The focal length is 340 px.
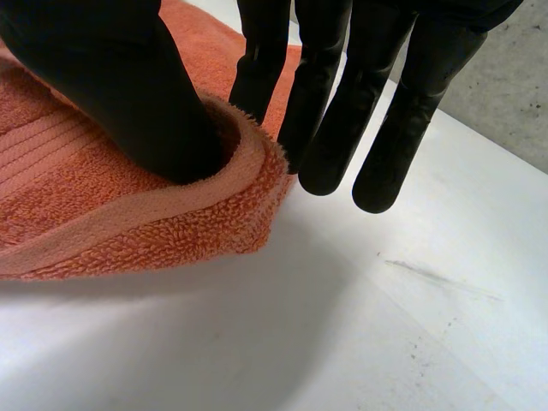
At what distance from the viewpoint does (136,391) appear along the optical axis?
10.2 centimetres

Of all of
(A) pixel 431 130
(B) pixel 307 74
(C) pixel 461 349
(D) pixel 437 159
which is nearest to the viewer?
(B) pixel 307 74

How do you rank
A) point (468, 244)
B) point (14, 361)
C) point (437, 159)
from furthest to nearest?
point (437, 159) > point (468, 244) > point (14, 361)

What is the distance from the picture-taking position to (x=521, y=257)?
0.848 ft

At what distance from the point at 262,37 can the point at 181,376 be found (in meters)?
0.132

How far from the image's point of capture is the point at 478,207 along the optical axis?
30.3 centimetres

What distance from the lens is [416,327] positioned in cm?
16.1

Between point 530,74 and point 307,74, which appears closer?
point 307,74

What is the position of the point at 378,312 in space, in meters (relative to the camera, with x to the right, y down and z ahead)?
(0.051, 0.052, 0.159)

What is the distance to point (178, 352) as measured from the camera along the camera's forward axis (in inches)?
4.39

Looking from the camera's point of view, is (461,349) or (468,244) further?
(468,244)

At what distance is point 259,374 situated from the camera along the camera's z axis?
4.55 inches

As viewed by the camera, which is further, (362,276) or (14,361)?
(362,276)

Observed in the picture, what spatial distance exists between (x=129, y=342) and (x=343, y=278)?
0.330ft

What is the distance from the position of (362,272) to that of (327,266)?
2.1cm

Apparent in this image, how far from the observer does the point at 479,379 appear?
0.493ft

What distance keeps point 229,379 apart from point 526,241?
0.293m

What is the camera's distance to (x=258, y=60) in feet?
0.479

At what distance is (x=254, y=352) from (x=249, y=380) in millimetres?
10

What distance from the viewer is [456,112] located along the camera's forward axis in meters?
0.607

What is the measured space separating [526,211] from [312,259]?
300 millimetres

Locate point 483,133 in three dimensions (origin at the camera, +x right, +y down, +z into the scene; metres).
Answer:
(0.373, -0.122, 0.588)

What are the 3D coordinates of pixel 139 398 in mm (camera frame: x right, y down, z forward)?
(-40, 59, 100)
